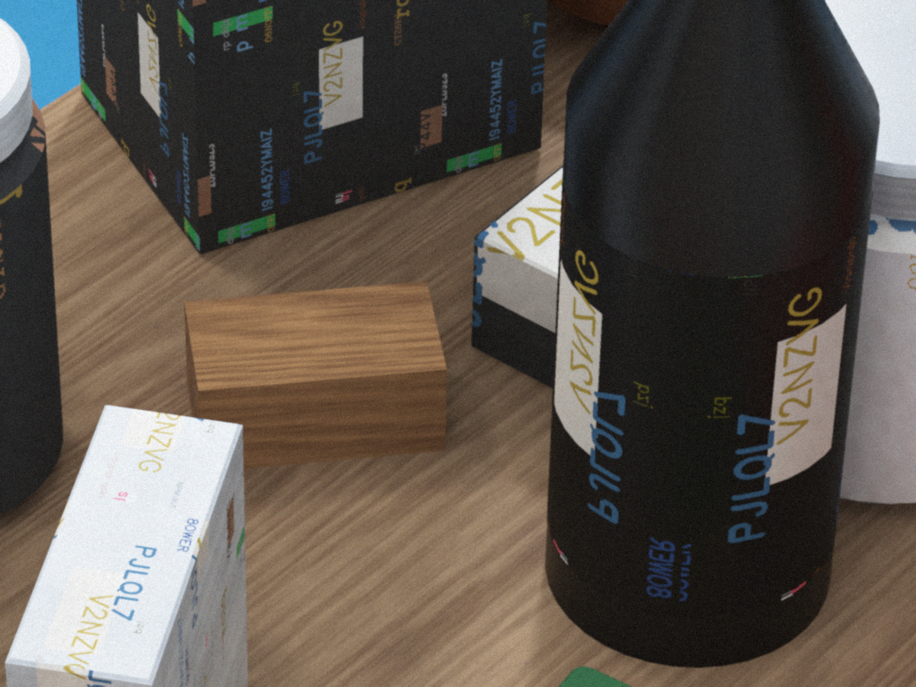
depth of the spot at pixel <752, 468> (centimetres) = 86.1
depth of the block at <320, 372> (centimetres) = 93.1
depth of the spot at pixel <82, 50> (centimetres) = 103.5
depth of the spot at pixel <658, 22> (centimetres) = 81.1
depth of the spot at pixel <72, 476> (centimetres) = 94.0
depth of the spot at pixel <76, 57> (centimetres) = 242.7
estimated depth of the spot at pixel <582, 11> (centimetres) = 105.3
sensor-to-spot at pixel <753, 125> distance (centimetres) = 80.9
